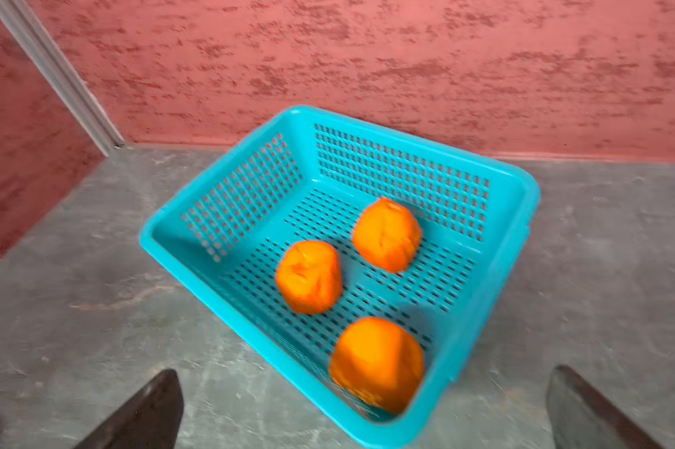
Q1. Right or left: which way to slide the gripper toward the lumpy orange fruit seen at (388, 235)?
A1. right

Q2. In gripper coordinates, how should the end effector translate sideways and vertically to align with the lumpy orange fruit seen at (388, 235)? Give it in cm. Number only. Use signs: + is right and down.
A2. 3.0, 13.9

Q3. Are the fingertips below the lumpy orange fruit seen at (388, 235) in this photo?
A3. yes

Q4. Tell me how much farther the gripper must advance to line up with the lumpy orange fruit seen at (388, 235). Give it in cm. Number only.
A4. 27.4

